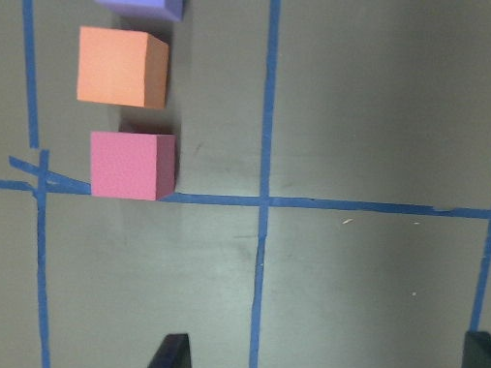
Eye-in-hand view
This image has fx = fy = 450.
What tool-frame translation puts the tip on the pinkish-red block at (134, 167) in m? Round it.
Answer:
0.16 m to the left; 0.04 m up; 0.26 m forward
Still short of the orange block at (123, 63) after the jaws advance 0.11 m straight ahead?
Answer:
Yes
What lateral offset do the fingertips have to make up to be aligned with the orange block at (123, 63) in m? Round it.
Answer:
0.16 m to the left
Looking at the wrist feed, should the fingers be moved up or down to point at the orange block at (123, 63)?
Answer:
Up
